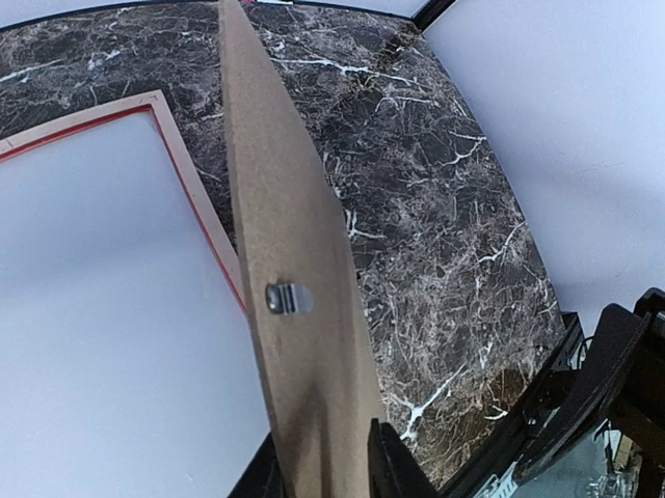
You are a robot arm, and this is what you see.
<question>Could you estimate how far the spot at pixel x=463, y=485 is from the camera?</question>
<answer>roughly 364 mm</answer>
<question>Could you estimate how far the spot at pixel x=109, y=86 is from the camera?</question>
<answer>roughly 299 mm</answer>
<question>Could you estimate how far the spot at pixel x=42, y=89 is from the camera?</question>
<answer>roughly 260 mm</answer>
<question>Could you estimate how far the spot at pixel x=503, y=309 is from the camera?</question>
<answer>roughly 485 mm</answer>
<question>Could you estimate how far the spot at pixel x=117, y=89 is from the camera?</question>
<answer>roughly 303 mm</answer>
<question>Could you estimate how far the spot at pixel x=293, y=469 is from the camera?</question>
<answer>roughly 72 mm</answer>
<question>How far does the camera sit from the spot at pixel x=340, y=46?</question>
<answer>roughly 483 mm</answer>
